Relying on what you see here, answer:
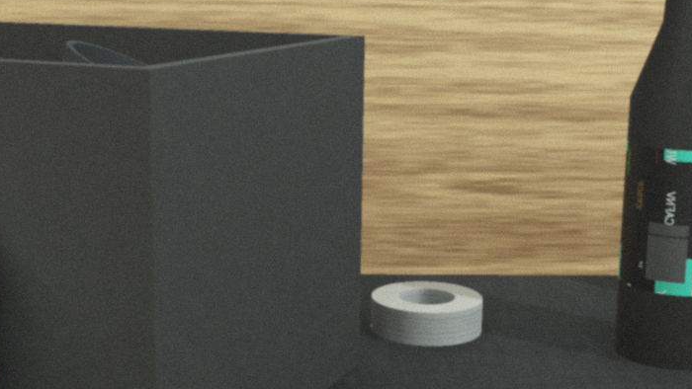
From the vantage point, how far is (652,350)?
61.8 cm

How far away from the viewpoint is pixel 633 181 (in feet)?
2.02

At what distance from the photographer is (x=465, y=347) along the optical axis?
2.121ft

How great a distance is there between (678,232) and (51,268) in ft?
1.06

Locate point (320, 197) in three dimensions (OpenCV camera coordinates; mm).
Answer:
(-12, 2, 552)

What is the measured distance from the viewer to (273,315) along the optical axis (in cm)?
51.5

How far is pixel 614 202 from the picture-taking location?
101.5cm

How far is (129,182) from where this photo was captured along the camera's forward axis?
415 mm

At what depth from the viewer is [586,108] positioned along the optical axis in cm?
99.8

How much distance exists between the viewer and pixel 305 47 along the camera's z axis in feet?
1.71

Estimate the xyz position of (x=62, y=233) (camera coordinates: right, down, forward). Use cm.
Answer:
(-10.4, 1.4, 43.0)

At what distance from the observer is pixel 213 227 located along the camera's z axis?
45.6 cm

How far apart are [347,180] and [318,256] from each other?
46 mm

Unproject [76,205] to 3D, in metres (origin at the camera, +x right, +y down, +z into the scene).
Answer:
(-0.097, 0.004, 0.426)

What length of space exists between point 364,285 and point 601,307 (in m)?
0.15
